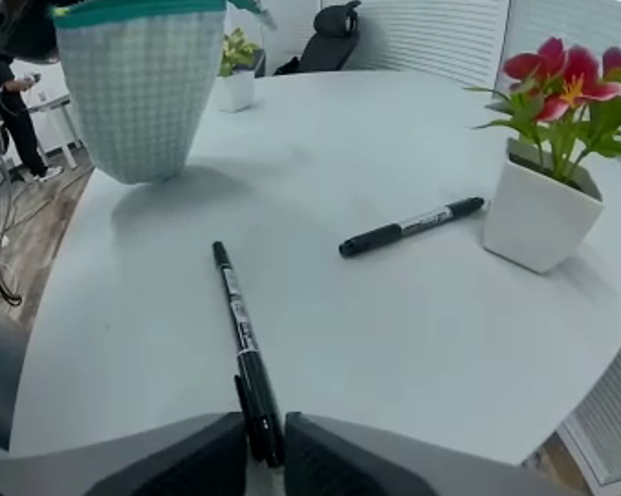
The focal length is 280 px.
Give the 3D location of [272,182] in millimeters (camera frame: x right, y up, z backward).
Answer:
(-36, 64, -264)

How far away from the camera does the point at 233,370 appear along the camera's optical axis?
0.121 metres

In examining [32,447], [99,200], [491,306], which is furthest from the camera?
[99,200]

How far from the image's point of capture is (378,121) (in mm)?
418

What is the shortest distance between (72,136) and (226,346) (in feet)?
13.021

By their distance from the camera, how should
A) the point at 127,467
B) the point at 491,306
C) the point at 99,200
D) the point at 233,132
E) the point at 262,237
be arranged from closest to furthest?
the point at 127,467 → the point at 491,306 → the point at 262,237 → the point at 99,200 → the point at 233,132

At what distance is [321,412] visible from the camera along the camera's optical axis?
10.8 centimetres

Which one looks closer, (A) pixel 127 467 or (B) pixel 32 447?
(A) pixel 127 467

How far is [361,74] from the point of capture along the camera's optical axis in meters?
0.852

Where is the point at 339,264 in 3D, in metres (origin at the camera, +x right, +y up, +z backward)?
(0.019, -0.010, -0.178)

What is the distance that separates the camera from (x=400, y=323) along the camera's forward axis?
0.476 ft

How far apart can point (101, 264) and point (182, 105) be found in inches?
6.03

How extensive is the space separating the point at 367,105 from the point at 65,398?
58.2cm

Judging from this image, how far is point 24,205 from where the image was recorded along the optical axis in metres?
1.776

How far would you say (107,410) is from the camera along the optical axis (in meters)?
0.098

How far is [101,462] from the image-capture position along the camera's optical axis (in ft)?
0.158

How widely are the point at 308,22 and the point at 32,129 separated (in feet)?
9.309

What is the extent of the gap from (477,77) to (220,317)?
3.353ft

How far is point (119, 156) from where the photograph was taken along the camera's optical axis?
0.219 metres

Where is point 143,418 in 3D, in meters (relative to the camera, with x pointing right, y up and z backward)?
(-0.075, -0.078, -0.098)

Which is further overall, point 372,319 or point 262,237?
point 262,237

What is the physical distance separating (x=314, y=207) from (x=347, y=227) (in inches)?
1.42

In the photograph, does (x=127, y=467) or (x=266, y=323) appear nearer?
(x=127, y=467)
